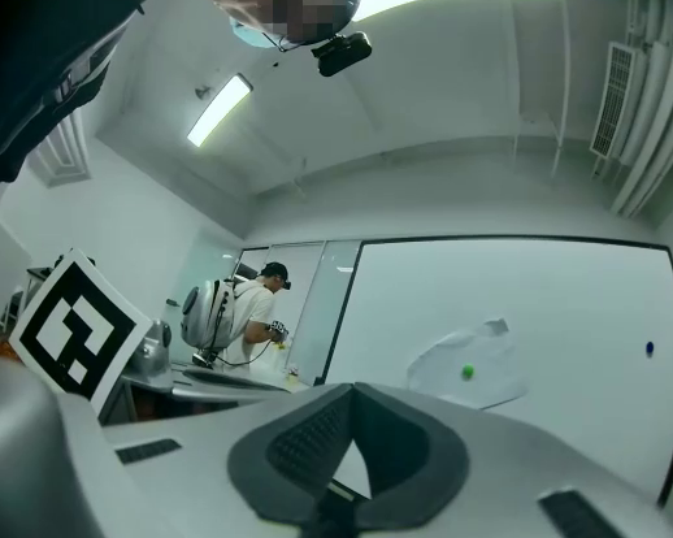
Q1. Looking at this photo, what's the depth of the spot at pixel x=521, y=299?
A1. Approximately 0.40 m

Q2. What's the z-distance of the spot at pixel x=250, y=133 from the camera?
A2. Approximately 2.31 m

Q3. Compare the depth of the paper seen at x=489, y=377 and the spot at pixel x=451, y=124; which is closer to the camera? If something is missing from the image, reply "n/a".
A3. The paper seen at x=489, y=377

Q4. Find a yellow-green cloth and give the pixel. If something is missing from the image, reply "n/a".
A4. n/a

